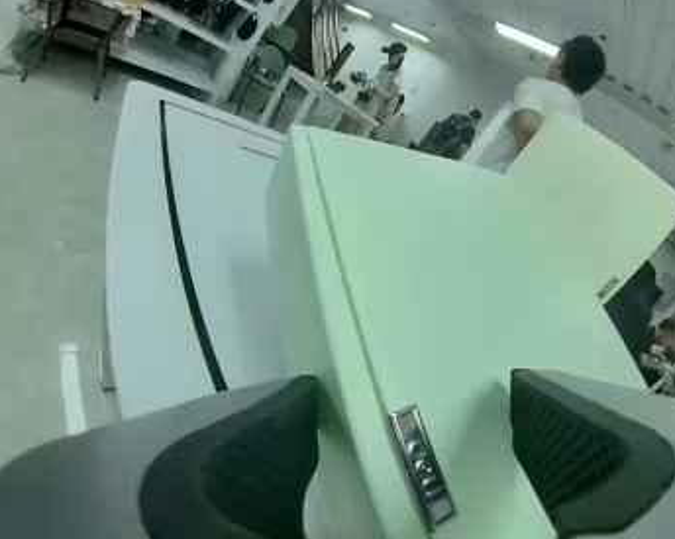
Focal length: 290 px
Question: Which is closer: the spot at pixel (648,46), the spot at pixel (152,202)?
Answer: The spot at pixel (152,202)

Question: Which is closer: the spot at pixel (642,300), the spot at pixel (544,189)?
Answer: The spot at pixel (544,189)

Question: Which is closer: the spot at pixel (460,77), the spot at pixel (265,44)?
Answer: The spot at pixel (265,44)

